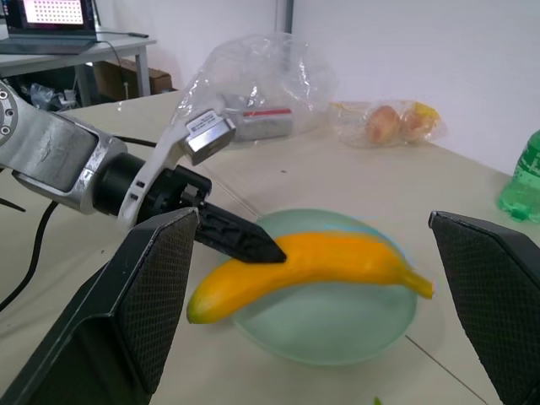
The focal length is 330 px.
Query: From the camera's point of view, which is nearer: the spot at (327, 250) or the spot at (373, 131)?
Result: The spot at (327, 250)
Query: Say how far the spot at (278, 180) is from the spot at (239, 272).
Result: 28.0 cm
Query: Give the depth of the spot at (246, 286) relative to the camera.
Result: 23.7 cm
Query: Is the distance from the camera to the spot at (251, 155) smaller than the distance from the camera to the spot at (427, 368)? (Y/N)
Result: N
